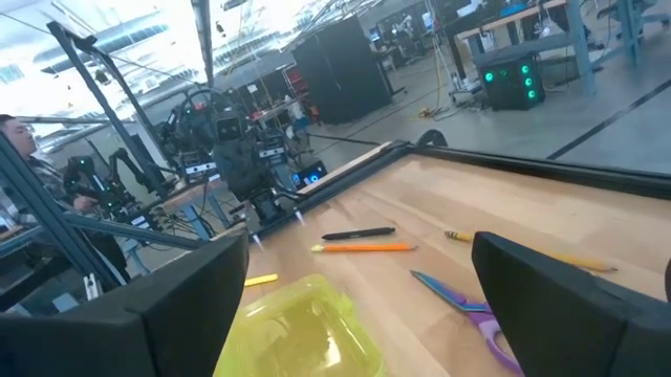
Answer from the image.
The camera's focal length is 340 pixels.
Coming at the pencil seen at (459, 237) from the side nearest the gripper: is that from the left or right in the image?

left

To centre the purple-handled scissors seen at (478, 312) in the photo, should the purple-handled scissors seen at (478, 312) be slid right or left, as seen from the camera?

left

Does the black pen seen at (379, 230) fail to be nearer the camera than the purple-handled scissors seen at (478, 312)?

yes

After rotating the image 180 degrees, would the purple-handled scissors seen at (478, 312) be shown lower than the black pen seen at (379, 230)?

no

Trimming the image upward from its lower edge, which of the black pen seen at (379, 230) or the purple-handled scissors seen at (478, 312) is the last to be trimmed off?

the black pen

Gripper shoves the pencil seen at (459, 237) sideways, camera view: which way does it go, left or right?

right

